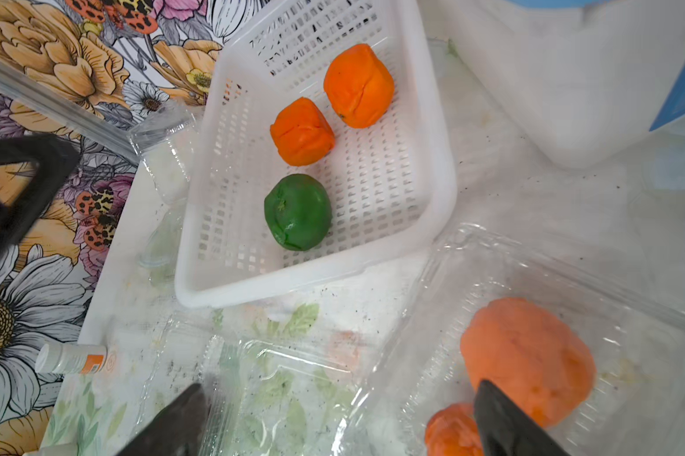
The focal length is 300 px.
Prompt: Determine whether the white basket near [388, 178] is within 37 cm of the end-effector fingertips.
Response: Yes.

